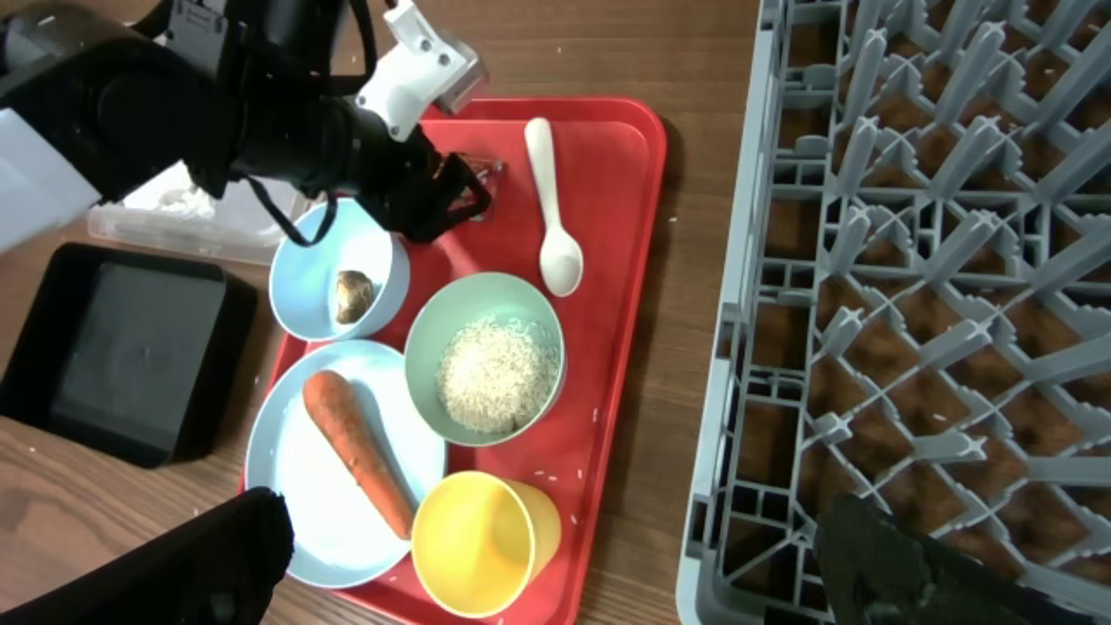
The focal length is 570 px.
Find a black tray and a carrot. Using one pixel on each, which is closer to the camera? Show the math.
Black tray: pixel (129, 348), depth ~ 56.4 cm
Carrot: pixel (330, 393), depth ~ 42.7 cm
Comparison: 42.7 < 56.4
Answer: carrot
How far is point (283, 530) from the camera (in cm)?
9.5
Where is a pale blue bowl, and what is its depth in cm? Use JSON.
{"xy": [360, 249], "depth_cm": 46.9}
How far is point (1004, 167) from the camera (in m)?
0.33
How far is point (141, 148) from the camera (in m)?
0.24
